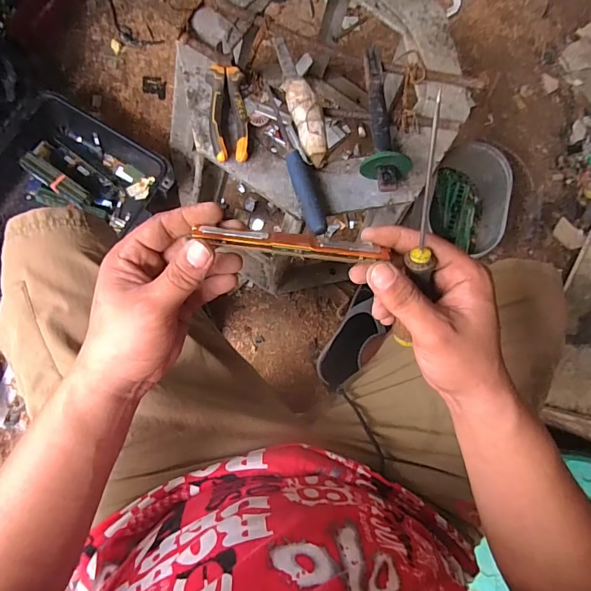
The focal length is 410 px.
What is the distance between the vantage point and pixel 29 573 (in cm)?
25.6

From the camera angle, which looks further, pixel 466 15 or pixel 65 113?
pixel 466 15

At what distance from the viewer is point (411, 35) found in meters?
0.599

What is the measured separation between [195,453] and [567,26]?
1388 mm

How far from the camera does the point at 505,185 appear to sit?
2.711ft

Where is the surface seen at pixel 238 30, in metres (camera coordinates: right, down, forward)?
(-0.079, -0.364, 0.564)

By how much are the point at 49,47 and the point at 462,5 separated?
983 millimetres

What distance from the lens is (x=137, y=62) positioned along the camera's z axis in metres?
0.897

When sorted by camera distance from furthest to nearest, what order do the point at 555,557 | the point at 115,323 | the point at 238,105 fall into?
the point at 238,105 → the point at 555,557 → the point at 115,323

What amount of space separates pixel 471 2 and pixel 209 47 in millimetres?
874

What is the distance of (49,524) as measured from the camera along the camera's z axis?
26.1cm

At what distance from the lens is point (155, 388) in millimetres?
373

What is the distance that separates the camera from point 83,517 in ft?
0.926

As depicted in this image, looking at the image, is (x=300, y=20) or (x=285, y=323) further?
(x=300, y=20)

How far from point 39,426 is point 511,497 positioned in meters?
0.315

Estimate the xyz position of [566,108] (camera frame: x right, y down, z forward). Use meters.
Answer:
(0.696, -0.479, 1.055)

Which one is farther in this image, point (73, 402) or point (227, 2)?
point (227, 2)

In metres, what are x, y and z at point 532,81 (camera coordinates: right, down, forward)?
(0.597, -0.539, 1.037)

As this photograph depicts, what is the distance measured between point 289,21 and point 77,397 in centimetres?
102.3

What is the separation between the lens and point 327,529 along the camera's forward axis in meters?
0.291

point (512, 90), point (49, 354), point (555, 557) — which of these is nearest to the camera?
point (555, 557)

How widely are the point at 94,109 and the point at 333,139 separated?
0.524 meters

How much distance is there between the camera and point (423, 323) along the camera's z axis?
24.5 cm
